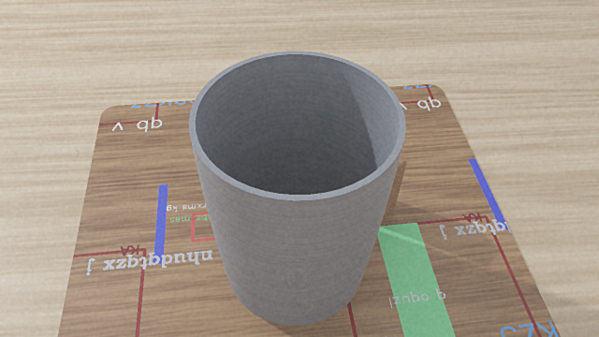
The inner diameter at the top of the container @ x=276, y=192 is 8.6 cm.
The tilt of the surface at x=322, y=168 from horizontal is 87 degrees.
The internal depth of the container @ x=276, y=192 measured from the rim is 11.3 cm.
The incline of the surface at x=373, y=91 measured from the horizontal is 90 degrees.
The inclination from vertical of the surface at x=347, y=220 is 1 degree.
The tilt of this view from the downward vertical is 41 degrees.
